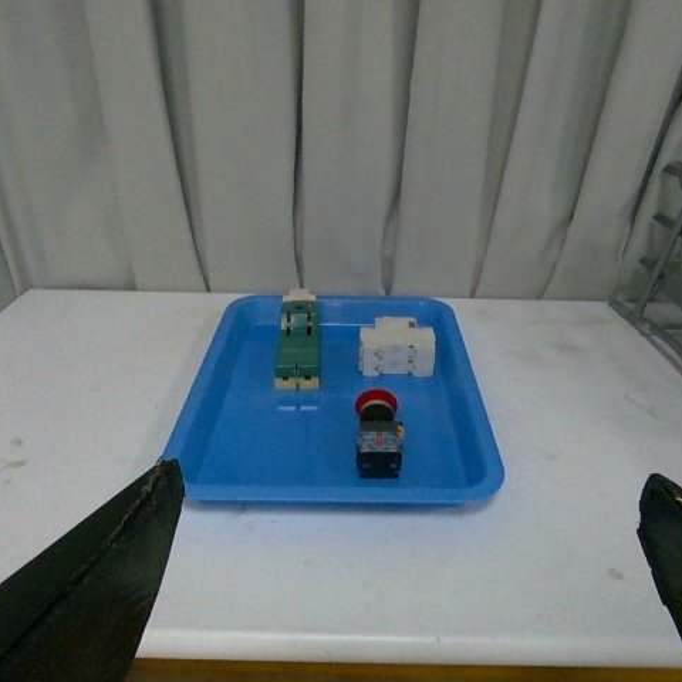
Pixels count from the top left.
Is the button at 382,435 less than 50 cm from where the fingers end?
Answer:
yep
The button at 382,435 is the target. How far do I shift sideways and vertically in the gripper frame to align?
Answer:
1.7 cm right, then 21.6 cm down
